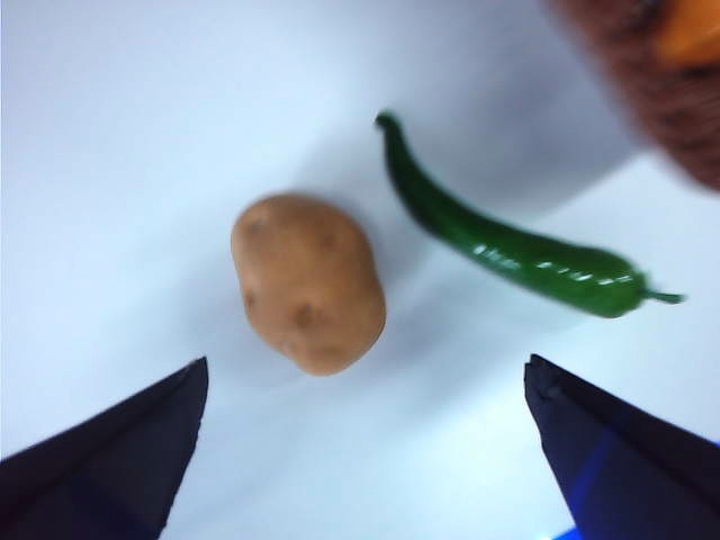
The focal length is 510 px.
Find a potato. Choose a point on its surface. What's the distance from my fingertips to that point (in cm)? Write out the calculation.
Where the fingertips would meet: pixel (368, 374), depth ~ 13.3 cm
Potato: pixel (313, 298), depth ~ 20.4 cm
Forward = object depth - fingertip depth = 20.4 - 13.3 = 7.1 cm
Right of the fingertips ~ -2.2 cm
Down from the fingertips ~ -1.6 cm
Total distance = sqrt(forward**2 + right**2 + down**2) = sqrt(7.1**2 + (-2.2)**2 + (-1.6)**2) = 7.6 cm
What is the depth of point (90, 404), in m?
0.277
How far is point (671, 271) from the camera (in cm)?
26.3
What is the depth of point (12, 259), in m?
0.290
